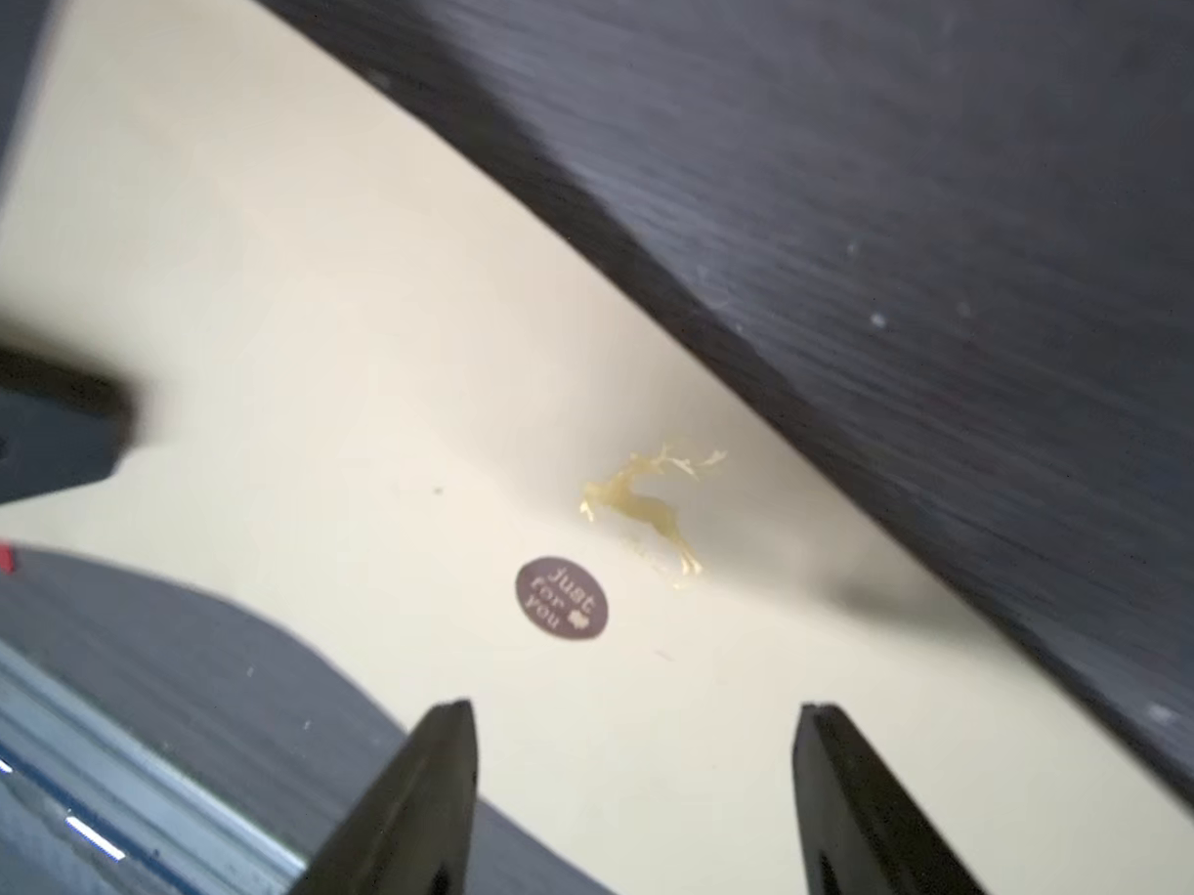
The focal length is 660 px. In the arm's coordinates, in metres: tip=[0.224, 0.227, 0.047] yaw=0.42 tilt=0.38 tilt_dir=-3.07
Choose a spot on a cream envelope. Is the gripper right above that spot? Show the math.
Cream envelope: pixel (391, 370)
Spot straight below the gripper: (717, 597)
Error right in the image ~ -0.063 m
Error up in the image ~ 0.036 m
Image right, in the arm's axes = (cos(yaw), sin(yaw)) = (cos(0.42), sin(0.42)) = (0.913, 0.408)
Image up, in the arm's axes = (-sin(yaw), cos(yaw)) = (-0.408, 0.913)
Move = error right * image right + error up * image up = -0.063 * (0.913, 0.408) + 0.036 * (-0.408, 0.913) = (-0.072, 0.007) m
New position = tip + move = (0.224, 0.227) + (-0.072, 0.007) = (0.152, 0.234) m
Length of the move = sqrt((-0.072)**2 + 0.007**2) = 0.072 m
Lined up (within 0.02 m)? 0.072 >= 0.02, so no
